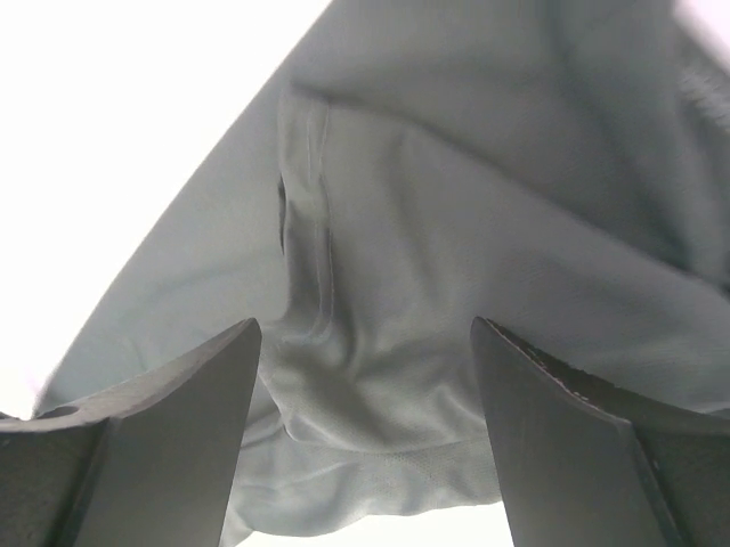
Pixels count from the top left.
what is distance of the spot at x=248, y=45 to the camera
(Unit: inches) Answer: 7.0
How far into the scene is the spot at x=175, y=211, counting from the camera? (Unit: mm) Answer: 226
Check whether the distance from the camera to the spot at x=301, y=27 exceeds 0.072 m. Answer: yes
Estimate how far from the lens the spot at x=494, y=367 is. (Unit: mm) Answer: 122
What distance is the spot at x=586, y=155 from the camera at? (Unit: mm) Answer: 130
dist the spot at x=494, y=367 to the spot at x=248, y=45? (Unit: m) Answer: 0.158
